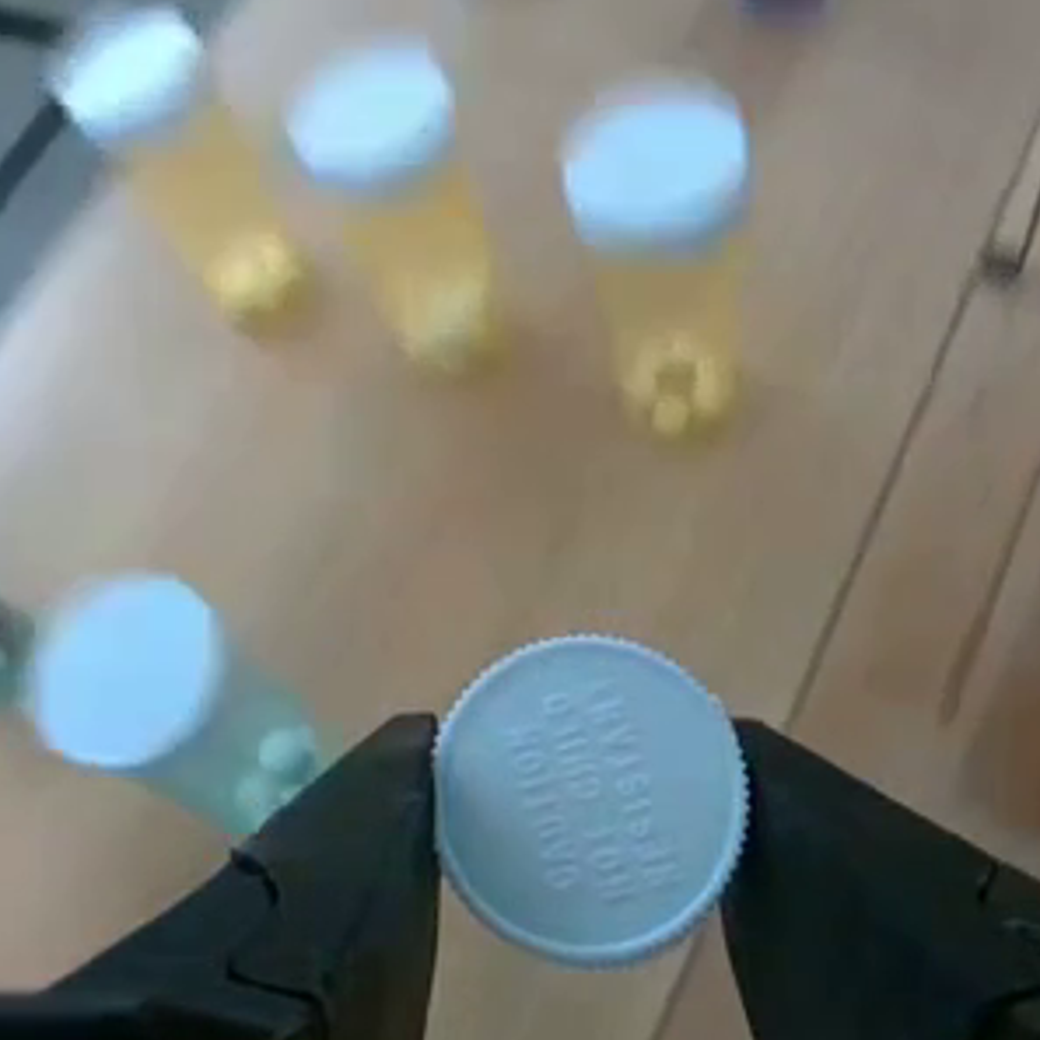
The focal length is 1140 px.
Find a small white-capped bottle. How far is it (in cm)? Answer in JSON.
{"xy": [369, 113], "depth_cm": 17.8}
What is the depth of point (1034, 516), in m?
0.338
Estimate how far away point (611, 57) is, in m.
0.254
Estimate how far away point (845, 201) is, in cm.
22.4
